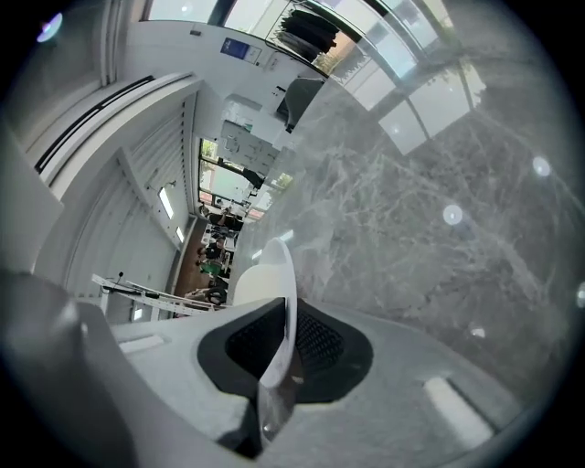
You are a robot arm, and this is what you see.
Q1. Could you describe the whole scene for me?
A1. A gripper is holding a thin white dish-like object beside a glossy grey, marble-patterned surface that reflects windows and lights. Behind it is a bright room with white walls, and some people can be seen in the distance. The view is a round fisheye image with dark corners.

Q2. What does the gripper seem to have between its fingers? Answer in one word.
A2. Dish

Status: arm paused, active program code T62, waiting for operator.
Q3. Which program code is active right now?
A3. T62

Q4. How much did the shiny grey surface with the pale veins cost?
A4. Can't tell from a photo.

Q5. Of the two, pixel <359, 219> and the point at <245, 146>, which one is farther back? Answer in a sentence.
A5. Comparing how far pixel <359, 219> and the point at <245, 146> are from the camera, the farther is the point at <245, 146>.

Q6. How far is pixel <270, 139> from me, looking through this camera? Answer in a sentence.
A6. Seen from the camera, pixel <270, 139> lies at a depth of 7.6 ft.

